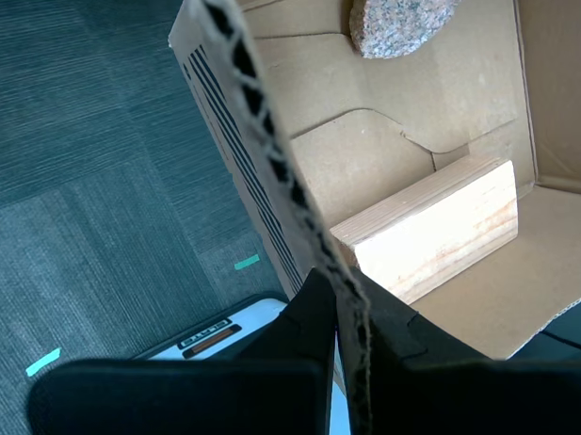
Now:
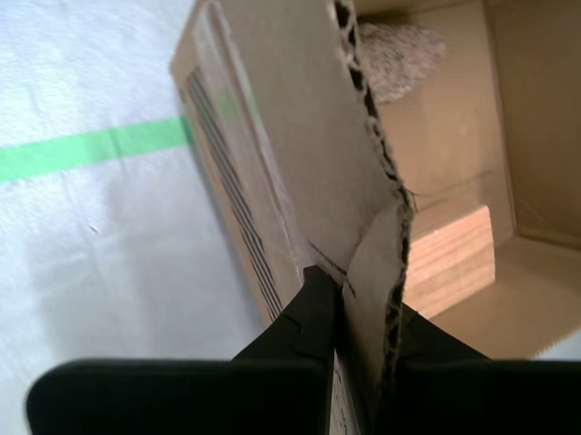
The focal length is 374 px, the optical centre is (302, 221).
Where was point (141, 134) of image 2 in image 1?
out of view
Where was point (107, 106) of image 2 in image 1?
out of view
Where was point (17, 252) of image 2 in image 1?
out of view
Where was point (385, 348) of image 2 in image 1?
on the gripper
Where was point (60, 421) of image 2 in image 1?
on the gripper
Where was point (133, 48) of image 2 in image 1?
out of view
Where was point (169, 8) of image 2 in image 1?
out of view
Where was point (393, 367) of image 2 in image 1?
on the gripper
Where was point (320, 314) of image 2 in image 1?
on the gripper
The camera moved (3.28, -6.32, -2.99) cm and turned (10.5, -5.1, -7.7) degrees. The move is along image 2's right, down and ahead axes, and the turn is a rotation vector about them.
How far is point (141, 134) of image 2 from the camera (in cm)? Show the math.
Same point in image 1: out of view, so can't triangulate
Depth: about 19.0 cm
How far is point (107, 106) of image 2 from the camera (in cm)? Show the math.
Same point in image 1: out of view, so can't triangulate
Depth: about 18.2 cm
